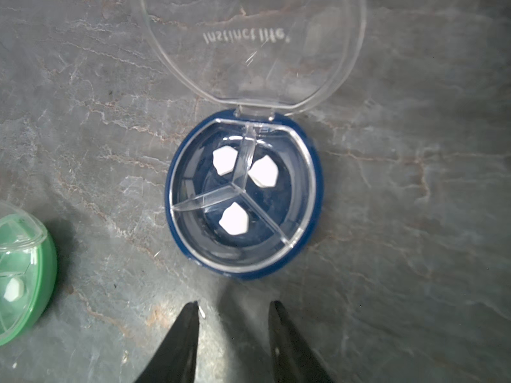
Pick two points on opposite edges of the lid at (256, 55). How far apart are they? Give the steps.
Physical size: about 12.4 cm
Edge pixels: (158, 55), (357, 55)
Apparent size = 357 - 158 = 199 px
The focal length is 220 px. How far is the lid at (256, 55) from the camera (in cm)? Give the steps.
Depth = focal length * physical size / apparent size = 220 * 12.4 / 199 = 13.7 cm
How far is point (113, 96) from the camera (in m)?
0.159
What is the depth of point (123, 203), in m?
0.138
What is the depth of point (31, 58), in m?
0.209
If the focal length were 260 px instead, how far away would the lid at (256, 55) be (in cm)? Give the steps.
Depth = focal length * physical size / apparent size = 260 * 12.4 / 199 = 16.2 cm
